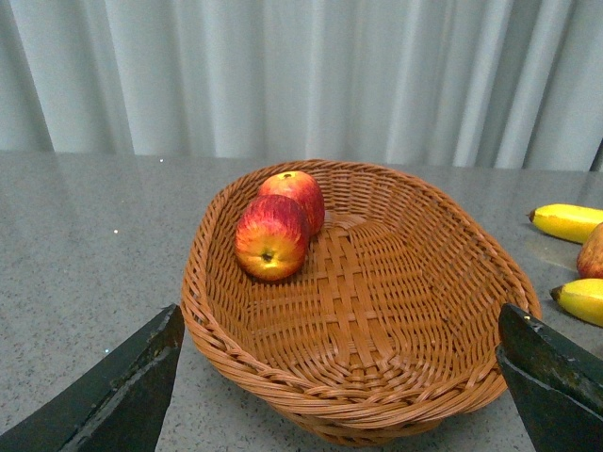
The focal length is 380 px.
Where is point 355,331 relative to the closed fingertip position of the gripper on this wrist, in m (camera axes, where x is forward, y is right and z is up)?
(0.183, 0.032, -0.055)

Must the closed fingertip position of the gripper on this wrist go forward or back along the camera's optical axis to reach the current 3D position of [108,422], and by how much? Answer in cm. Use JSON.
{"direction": "back", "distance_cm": 3.5}

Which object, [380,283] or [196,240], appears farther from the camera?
[380,283]

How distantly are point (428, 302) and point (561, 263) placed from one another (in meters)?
0.193

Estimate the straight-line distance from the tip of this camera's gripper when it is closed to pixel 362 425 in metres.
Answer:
0.093

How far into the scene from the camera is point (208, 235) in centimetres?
30.2

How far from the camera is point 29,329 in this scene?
29.7 centimetres

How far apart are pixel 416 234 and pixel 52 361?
33.1cm

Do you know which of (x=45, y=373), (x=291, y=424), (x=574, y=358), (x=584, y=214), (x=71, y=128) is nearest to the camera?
(x=574, y=358)

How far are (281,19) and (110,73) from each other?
30.4cm

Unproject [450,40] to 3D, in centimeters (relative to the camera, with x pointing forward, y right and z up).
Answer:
(58.9, 23.7, 30.1)

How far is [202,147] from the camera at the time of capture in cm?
69.6

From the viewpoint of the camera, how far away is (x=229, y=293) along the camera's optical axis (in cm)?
29.4

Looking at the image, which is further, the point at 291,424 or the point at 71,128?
the point at 71,128

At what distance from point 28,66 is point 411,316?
2.313 feet

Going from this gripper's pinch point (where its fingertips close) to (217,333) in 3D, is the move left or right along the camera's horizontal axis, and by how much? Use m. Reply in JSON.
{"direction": "left", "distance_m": 0.055}

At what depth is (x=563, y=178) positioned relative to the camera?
0.623 m

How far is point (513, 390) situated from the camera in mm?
92

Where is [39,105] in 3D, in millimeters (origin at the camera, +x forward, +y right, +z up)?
(669, -471, 226)

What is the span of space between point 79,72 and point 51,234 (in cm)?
34.8

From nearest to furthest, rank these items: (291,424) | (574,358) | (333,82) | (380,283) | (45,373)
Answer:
(574,358) < (291,424) < (45,373) < (380,283) < (333,82)

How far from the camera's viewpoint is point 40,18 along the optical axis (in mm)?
578

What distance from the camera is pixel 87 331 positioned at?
29.5cm

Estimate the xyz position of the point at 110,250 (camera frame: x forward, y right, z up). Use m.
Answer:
(0.403, -0.205, -0.021)

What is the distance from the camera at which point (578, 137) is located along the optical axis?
0.629 m

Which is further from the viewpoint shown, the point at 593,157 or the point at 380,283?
the point at 593,157

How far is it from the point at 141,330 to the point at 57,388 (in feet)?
0.731
